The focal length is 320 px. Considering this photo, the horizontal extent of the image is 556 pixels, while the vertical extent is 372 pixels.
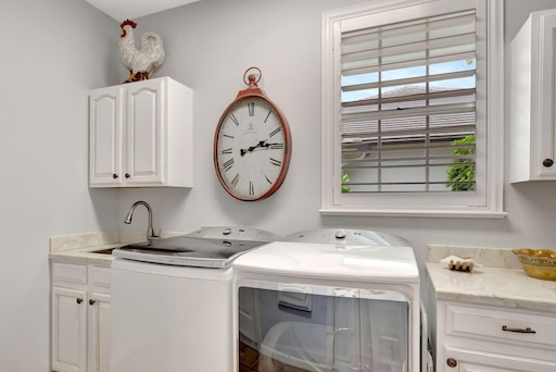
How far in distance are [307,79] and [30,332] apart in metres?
2.40

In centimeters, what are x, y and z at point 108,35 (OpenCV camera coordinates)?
(-137, -120, 259)

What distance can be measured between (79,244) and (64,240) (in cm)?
11

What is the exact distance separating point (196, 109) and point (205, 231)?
0.93 metres

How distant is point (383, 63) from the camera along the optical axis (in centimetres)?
190

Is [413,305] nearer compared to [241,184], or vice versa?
[413,305]

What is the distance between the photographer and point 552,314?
113 centimetres

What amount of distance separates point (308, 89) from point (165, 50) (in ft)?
4.09

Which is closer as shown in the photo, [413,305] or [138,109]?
[413,305]

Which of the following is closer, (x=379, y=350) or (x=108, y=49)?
(x=379, y=350)

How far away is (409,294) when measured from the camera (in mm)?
1067

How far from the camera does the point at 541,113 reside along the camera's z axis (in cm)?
144

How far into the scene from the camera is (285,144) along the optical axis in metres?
2.06

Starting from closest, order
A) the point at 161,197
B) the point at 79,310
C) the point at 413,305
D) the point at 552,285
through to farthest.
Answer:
the point at 413,305 → the point at 552,285 → the point at 79,310 → the point at 161,197

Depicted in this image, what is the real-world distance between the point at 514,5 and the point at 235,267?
190 centimetres

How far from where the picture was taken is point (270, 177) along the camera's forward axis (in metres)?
2.10

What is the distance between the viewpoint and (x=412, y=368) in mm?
1049

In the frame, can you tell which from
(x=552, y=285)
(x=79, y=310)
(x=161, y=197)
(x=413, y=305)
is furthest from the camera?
(x=161, y=197)

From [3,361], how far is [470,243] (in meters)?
2.76

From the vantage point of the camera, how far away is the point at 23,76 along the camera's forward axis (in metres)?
2.00

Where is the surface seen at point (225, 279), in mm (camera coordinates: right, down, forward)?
(-216, 380, 1272)

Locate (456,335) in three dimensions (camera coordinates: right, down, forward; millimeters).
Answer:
(693, 582, 1228)

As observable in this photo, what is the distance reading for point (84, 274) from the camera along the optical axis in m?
1.98
